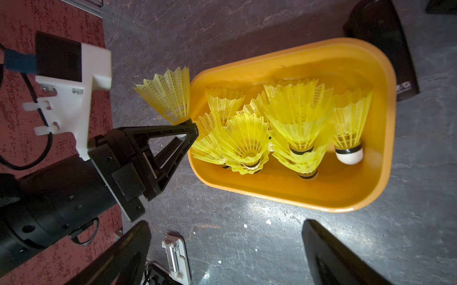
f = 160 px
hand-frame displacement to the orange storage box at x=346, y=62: right by 0.124 m / up by 0.080 m / forward by 0.120 m
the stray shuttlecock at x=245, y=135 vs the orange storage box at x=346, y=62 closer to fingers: stray shuttlecock
